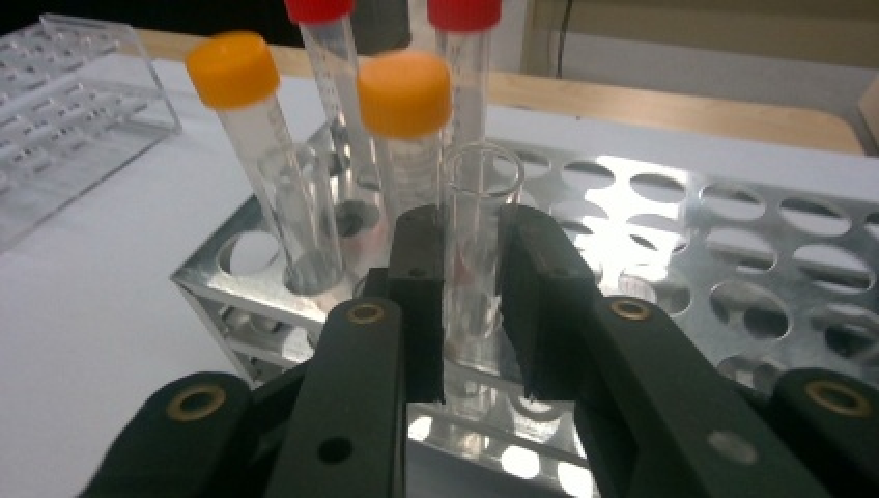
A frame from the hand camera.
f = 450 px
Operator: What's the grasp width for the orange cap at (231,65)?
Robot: Around 0.8 inches
